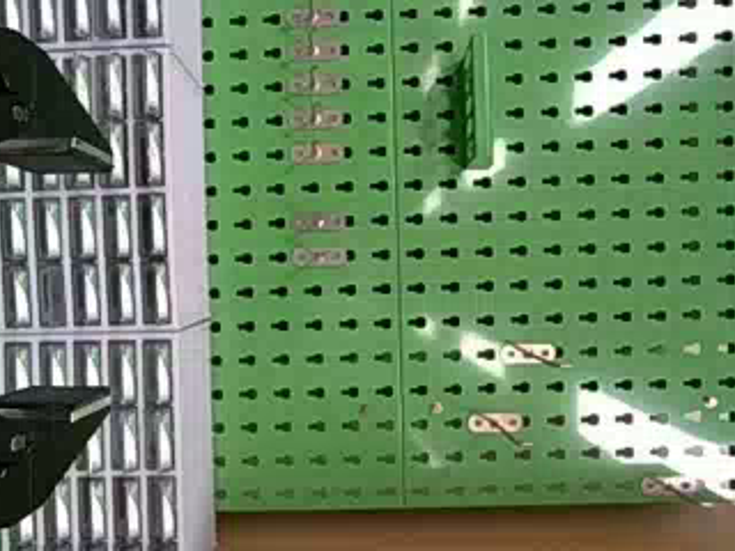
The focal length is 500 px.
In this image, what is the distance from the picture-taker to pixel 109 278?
55.4 cm

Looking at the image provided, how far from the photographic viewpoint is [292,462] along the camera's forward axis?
2.382 feet

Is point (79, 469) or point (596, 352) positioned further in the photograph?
point (596, 352)

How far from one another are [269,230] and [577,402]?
51.4 centimetres

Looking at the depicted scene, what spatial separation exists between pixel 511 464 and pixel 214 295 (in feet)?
1.66

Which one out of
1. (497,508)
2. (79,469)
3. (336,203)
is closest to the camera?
(79,469)

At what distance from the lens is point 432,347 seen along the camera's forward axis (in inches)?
28.89

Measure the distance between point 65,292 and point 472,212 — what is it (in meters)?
0.55

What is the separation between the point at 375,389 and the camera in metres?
0.73

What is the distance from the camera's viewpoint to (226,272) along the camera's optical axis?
715 mm

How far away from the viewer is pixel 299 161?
0.72 m

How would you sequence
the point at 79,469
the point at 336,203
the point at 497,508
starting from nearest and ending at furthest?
1. the point at 79,469
2. the point at 336,203
3. the point at 497,508

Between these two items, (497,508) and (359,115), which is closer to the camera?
(359,115)

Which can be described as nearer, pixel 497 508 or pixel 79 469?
pixel 79 469

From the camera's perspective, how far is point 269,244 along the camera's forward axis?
71.9 centimetres

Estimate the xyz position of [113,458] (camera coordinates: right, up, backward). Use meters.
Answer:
(-0.294, -0.212, -0.545)

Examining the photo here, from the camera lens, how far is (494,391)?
741 millimetres

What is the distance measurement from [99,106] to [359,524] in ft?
2.21

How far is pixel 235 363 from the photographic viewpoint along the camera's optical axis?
717mm

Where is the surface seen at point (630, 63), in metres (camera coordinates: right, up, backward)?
(0.377, 0.307, -0.748)

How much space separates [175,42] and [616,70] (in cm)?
61.3

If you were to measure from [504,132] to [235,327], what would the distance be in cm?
48.4

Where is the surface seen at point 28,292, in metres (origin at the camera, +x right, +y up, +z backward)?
(-0.399, -0.020, -0.547)
